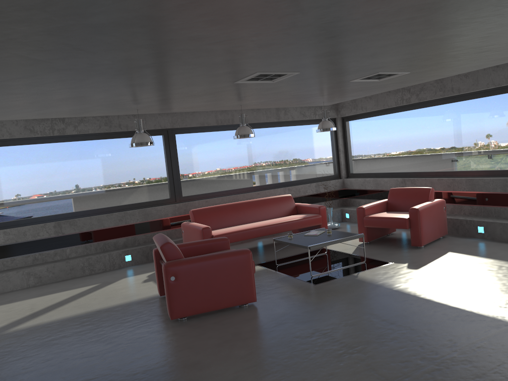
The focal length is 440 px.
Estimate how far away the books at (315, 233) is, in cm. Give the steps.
Endpoints: (304, 235), (325, 231)
Real size: about 34.9 cm
Size in pixels = sqrt((325 - 304)^2 + (235 - 231)^2) = 21 px
Distance from the camera = focal length * real size / size in pixels = 440 * 34.9 / 21 = 731.2 cm
